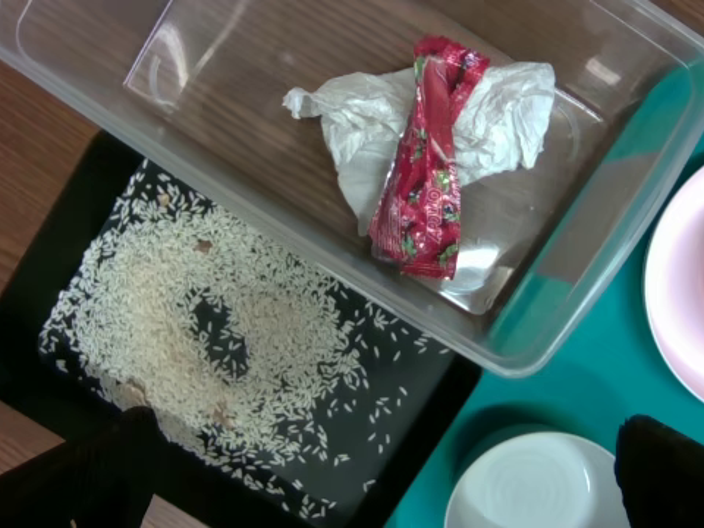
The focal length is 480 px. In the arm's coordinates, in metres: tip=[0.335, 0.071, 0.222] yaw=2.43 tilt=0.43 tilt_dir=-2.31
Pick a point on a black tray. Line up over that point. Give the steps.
Black tray: pixel (16, 379)
Going straight down, the gripper lands at: (385, 307)
Offset right in the picture: about -0.244 m
Offset up in the picture: about -0.051 m
Picture right, in the arm's axes = (cos(yaw), sin(yaw)) = (cos(2.43), sin(2.43)) = (-0.757, 0.653)
Picture up, in the arm's axes = (-sin(yaw), cos(yaw)) = (-0.653, -0.757)
Move = offset right * picture right + offset up * picture up = -0.244 * (-0.757, 0.653) + (-0.051) * (-0.653, -0.757) = (0.218, -0.121) m
New position = tip + move = (0.335, 0.071) + (0.218, -0.121) = (0.553, -0.050) m
Length of the move = sqrt(0.218^2 + (-0.121)^2) = 0.249 m
Lined up before the move (within 0.02 m)? 0.249 >= 0.02, so no
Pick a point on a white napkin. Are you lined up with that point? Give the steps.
White napkin: pixel (363, 103)
Going straight down, the gripper lands at: (385, 307)
Offset right in the picture: about -0.014 m
Offset up in the picture: about 0.117 m
Picture right, in the arm's axes = (cos(yaw), sin(yaw)) = (cos(2.43), sin(2.43)) = (-0.757, 0.653)
Picture up, in the arm's axes = (-sin(yaw), cos(yaw)) = (-0.653, -0.757)
Move = offset right * picture right + offset up * picture up = -0.014 * (-0.757, 0.653) + 0.117 * (-0.653, -0.757) = (-0.066, -0.098) m
New position = tip + move = (0.335, 0.071) + (-0.066, -0.098) = (0.269, -0.027) m
Length of the move = sqrt((-0.066)^2 + (-0.098)^2) = 0.118 m
Lined up (within 0.02 m)? 0.118 >= 0.02, so no
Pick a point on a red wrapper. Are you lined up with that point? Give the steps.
Red wrapper: pixel (414, 232)
Going straight down, the gripper lands at: (385, 307)
Offset right in the picture: about 0.016 m
Offset up in the picture: about 0.048 m
Picture right, in the arm's axes = (cos(yaw), sin(yaw)) = (cos(2.43), sin(2.43)) = (-0.757, 0.653)
Picture up, in the arm's axes = (-sin(yaw), cos(yaw)) = (-0.653, -0.757)
Move = offset right * picture right + offset up * picture up = 0.016 * (-0.757, 0.653) + 0.048 * (-0.653, -0.757) = (-0.043, -0.026) m
New position = tip + move = (0.335, 0.071) + (-0.043, -0.026) = (0.292, 0.045) m
Length of the move = sqrt((-0.043)^2 + (-0.026)^2) = 0.050 m
Lined up (within 0.02 m)? 0.050 >= 0.02, so no
